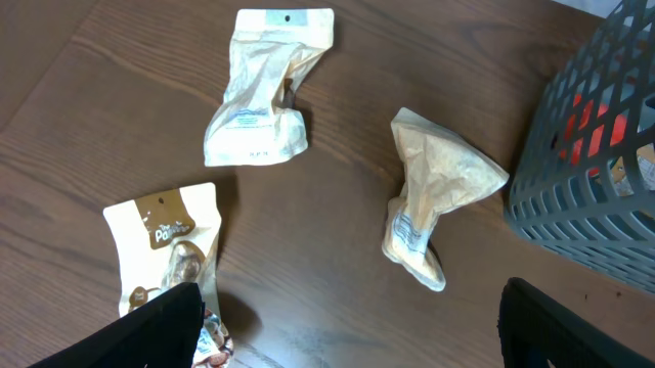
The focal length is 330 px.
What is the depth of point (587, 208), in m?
0.24
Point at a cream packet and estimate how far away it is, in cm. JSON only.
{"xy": [453, 177], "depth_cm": 38.5}
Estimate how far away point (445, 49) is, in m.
0.47
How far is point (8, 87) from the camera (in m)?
0.46
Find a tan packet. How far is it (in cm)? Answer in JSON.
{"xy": [165, 224], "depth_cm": 39.5}
